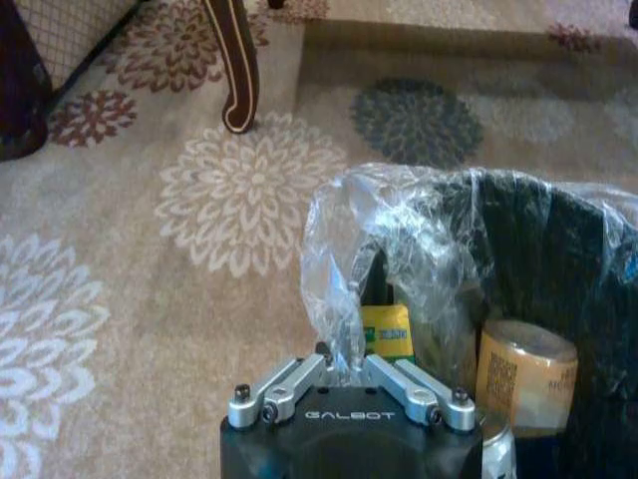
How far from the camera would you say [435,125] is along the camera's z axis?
891mm

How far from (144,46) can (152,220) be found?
0.68 meters

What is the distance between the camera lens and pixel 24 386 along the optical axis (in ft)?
1.52

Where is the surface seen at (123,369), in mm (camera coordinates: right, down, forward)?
(-299, 143, 482)

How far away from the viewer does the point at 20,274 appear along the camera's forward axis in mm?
569

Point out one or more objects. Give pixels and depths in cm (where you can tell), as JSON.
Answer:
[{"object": "tan can", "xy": [523, 374]}, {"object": "curved table leg", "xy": [237, 69], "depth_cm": 79.0}, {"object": "trash bin", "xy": [558, 259]}]

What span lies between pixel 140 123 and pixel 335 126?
50.9 centimetres

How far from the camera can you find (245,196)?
27.76 inches

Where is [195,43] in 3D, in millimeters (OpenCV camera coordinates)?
(-434, -511, 1105)

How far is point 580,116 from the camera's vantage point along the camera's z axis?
3.102 ft

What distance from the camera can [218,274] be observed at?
586mm

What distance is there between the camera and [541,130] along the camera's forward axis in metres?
0.90

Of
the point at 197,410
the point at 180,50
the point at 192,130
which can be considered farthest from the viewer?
the point at 180,50

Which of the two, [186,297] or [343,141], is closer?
[186,297]

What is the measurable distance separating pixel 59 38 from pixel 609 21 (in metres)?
1.93

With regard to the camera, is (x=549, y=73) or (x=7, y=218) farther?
(x=549, y=73)

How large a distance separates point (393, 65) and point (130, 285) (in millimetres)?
908

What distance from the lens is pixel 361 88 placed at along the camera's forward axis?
98.4 centimetres
